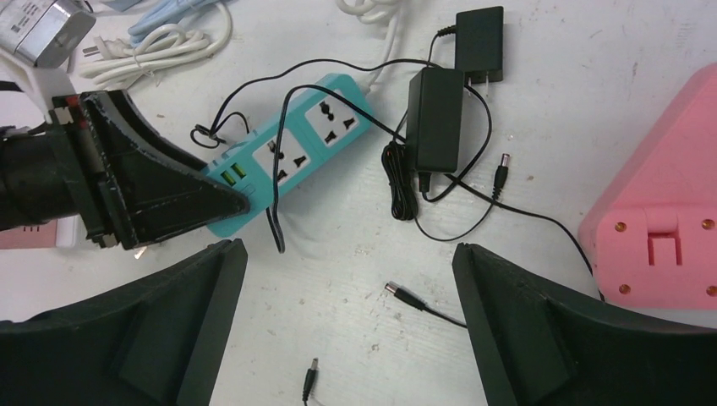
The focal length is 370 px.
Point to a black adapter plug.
column 435, row 118
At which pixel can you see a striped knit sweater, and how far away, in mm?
I can't tell, because I don't see any striped knit sweater.
